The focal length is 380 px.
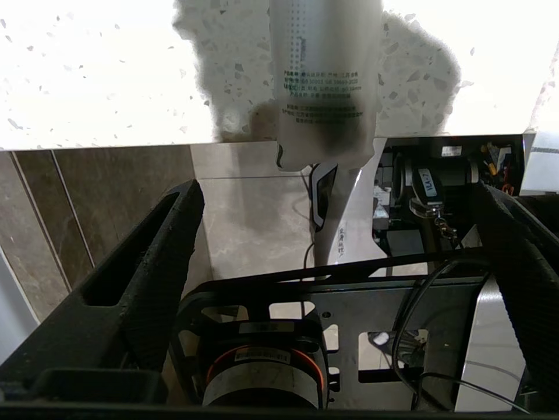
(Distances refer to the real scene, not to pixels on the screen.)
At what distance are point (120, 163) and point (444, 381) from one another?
594mm

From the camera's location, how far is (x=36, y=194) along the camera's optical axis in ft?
1.54

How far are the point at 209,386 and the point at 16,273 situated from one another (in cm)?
38.2

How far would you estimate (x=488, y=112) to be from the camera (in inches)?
5.37

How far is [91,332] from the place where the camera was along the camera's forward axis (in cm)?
8.1

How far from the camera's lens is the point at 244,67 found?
0.14m

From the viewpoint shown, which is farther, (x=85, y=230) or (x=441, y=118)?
(x=85, y=230)

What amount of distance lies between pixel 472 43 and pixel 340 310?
20.0cm

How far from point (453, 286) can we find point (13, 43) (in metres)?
0.27

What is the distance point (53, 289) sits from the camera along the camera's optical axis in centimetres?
52.4

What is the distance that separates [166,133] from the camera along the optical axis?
0.490ft

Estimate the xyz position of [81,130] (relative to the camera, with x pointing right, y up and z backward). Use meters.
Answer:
(-0.075, 0.030, -0.150)

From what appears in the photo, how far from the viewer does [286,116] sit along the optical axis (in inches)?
5.15

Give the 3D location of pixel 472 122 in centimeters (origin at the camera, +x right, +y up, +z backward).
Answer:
(7.3, 3.3, -13.9)

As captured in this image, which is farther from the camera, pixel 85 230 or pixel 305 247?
pixel 305 247

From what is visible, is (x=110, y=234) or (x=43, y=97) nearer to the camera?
(x=43, y=97)

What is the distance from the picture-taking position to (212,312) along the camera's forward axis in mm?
286

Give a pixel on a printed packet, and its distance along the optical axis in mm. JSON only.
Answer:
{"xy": [321, 87], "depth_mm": 121}
